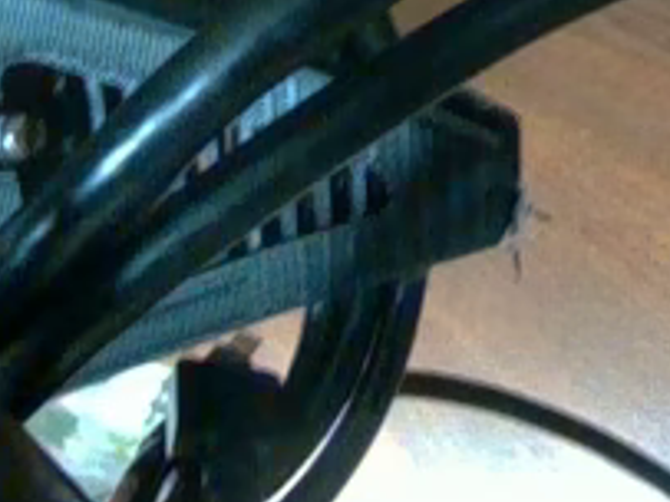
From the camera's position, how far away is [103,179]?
9.1 centimetres

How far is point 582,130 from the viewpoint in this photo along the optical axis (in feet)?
1.771

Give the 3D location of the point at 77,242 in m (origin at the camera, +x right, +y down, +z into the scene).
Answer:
(-0.020, -0.001, 0.092)

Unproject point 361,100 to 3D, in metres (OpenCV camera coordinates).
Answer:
(0.003, -0.012, 0.089)

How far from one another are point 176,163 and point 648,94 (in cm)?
45.0

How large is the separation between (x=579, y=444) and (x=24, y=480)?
1.319 feet

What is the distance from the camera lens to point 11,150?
0.442 feet

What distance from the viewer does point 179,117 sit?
8.8cm

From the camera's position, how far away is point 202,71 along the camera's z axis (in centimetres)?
8.6

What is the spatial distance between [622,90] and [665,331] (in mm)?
144

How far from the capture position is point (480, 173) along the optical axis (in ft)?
0.442

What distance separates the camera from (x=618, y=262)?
0.479 m

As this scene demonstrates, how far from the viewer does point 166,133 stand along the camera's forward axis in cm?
8.9

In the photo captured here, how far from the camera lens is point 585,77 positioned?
55.7 cm

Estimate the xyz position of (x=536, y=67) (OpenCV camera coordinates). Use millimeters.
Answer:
(117, -106, 604)
